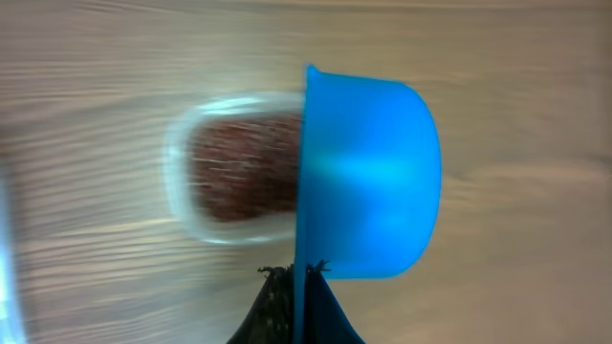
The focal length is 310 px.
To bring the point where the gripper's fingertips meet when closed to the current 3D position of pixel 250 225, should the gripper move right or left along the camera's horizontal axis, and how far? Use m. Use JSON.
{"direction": "left", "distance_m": 0.048}

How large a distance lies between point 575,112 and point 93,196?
0.591 meters

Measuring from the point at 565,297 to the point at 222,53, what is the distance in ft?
1.764

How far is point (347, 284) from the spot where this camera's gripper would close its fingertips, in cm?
26.9

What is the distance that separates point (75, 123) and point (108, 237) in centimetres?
10.8

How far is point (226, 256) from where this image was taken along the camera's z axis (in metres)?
0.313

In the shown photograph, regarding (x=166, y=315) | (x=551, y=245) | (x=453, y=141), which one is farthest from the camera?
(x=551, y=245)

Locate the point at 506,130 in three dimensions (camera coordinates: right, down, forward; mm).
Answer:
(259, -51, 393)

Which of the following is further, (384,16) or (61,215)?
(384,16)

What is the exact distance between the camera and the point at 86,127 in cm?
28.1

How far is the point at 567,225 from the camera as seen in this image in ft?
1.376

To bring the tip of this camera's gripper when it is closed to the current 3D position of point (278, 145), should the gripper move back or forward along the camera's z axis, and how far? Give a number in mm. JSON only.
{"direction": "forward", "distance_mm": 199}

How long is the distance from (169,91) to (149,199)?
106mm

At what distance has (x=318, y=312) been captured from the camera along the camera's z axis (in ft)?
0.213

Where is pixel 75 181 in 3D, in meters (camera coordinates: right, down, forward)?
(-0.208, 0.010, 0.280)

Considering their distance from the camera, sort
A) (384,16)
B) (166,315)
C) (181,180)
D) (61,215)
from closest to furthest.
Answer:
(181,180)
(61,215)
(166,315)
(384,16)

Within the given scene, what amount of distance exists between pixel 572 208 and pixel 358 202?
0.479m

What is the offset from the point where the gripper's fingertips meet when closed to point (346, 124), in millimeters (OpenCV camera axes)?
(14, -50, 6)

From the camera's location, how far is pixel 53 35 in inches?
10.79

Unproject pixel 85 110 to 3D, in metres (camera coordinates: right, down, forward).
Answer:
(-0.199, -0.055, 0.281)

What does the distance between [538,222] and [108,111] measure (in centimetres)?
52.3

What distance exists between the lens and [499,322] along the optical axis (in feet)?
1.294

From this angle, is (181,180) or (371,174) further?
(181,180)

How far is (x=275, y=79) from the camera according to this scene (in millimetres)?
322

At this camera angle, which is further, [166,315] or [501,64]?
[501,64]

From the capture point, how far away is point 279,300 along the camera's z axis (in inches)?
2.74

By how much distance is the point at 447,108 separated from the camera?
37.2 cm
